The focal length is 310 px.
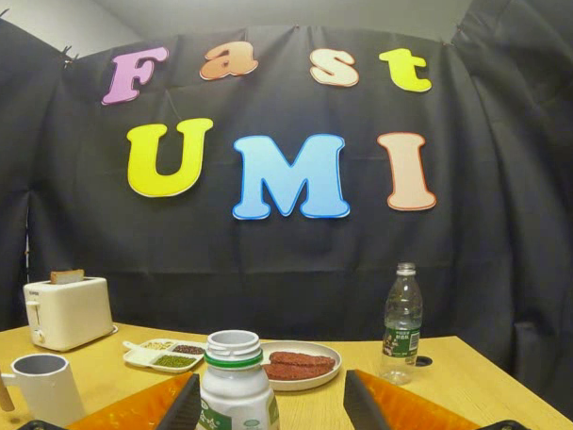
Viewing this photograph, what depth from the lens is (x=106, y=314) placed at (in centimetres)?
67.1

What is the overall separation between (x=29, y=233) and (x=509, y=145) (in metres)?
1.90

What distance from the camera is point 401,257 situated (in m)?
0.83

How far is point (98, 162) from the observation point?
3.374 ft

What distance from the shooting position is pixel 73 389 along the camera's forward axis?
9.21 inches

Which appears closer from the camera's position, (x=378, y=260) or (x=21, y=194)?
(x=378, y=260)

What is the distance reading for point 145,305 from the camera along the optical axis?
2.949ft

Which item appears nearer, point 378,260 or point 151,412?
point 151,412

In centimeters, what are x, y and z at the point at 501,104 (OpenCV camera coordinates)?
(72.6, -46.6, 79.7)

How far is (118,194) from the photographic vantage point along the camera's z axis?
38.97 inches

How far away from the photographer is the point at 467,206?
82.6 cm

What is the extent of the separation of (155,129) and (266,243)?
2.079 ft

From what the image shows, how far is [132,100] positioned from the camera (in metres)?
1.06

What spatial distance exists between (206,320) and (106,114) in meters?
1.02

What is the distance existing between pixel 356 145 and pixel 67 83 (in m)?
1.47

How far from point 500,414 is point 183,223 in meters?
0.96

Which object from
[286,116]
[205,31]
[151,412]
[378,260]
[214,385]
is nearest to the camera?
[151,412]

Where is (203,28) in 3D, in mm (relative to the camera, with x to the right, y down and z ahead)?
(-349, -972, 1099)

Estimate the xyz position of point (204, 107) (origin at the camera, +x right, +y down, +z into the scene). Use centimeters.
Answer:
(-28.2, -44.5, 100.6)

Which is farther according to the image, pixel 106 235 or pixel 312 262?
pixel 106 235

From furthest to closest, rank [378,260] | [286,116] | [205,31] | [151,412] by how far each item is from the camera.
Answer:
[205,31] → [286,116] → [378,260] → [151,412]

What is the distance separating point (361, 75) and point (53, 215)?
1334mm

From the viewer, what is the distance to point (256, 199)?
911 millimetres
